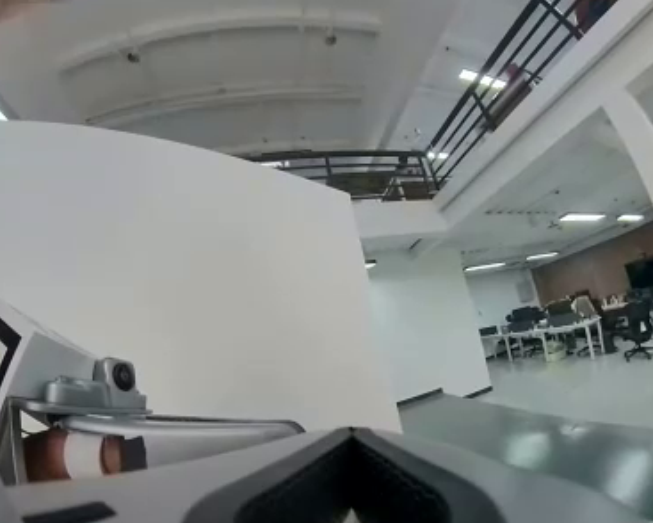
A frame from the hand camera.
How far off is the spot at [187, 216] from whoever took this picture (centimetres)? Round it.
135 cm
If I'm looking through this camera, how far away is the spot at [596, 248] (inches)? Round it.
180 in
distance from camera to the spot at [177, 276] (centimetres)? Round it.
123 cm
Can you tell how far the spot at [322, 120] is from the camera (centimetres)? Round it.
586 cm
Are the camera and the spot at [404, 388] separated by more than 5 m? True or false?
False
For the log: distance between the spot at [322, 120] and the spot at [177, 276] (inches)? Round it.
224 in
